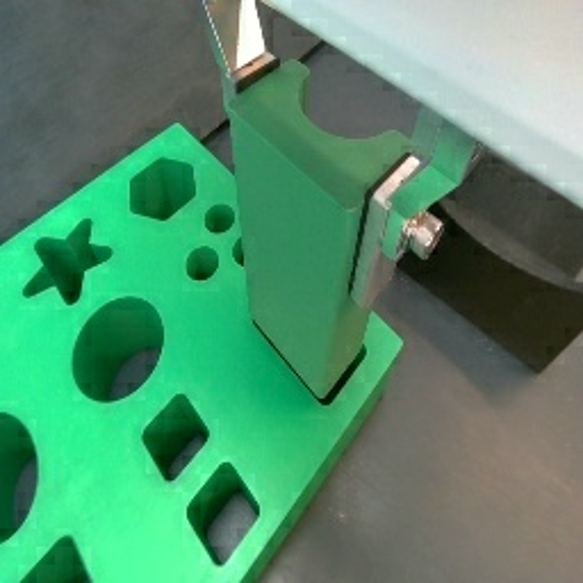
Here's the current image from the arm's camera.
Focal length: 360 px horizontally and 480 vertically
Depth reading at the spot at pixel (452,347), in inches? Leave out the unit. 10.4
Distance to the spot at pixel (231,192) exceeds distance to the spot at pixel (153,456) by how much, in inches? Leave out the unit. 2.8
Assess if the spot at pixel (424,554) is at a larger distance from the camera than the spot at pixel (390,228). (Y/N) Y
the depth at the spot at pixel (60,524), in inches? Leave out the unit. 6.6
